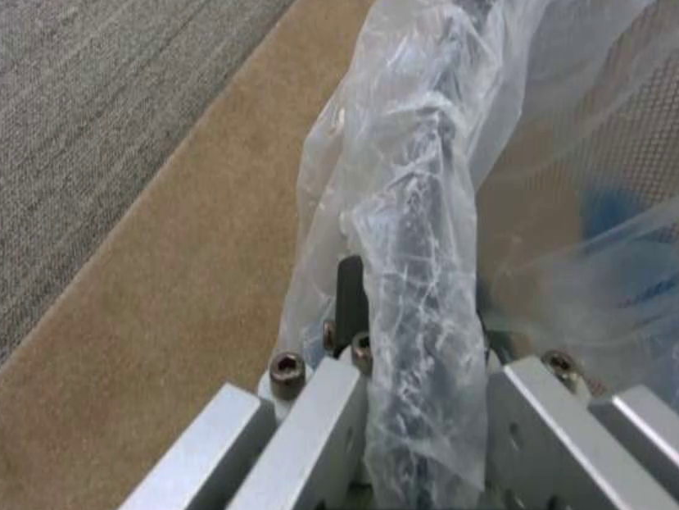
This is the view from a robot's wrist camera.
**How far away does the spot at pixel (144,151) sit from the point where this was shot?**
Estimated at 51.3 centimeters.

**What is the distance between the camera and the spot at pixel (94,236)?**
I'd estimate 46.1 centimeters.

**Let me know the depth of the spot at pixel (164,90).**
Approximately 55.2 centimeters.

